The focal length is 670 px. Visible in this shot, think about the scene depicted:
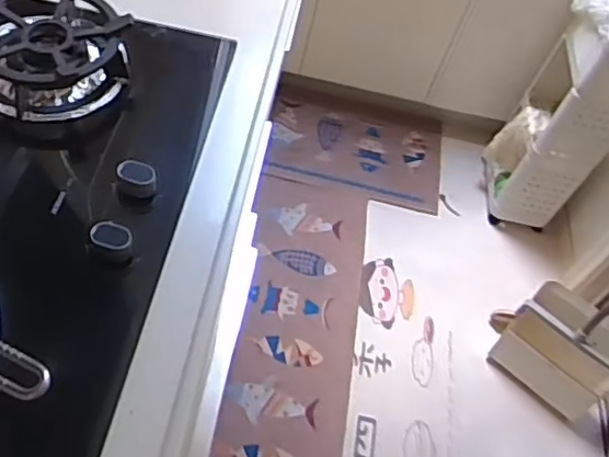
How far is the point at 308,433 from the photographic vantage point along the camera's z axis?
151.3cm

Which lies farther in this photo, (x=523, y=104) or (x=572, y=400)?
(x=523, y=104)

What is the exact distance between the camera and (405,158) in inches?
80.28

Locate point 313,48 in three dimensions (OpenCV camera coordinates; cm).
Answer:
(1.9, -51.9, 192.7)

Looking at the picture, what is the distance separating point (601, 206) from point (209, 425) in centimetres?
116.2

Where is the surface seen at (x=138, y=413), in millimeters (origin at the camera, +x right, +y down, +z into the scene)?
(-169, 186, 666)

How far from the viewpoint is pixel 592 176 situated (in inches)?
69.50

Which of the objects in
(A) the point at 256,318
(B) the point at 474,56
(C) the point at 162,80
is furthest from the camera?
(B) the point at 474,56

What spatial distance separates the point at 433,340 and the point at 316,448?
41.0 centimetres

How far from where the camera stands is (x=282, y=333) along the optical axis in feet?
5.349

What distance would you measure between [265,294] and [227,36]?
821mm

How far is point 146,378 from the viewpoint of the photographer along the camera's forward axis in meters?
0.686

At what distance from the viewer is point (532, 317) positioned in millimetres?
1612

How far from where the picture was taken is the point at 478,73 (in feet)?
6.195

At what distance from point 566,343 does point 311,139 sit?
0.845m

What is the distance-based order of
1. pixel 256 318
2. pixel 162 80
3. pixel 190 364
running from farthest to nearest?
pixel 256 318
pixel 162 80
pixel 190 364

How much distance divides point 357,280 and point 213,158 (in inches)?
37.78

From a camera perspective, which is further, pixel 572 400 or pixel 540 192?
pixel 540 192

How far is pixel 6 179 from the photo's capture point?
131.2 centimetres

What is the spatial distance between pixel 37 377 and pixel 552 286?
54.16 inches

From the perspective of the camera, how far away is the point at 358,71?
1.943 m

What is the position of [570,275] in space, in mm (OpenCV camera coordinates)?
(628, 109, 1772)

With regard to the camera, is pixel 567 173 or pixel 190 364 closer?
pixel 190 364
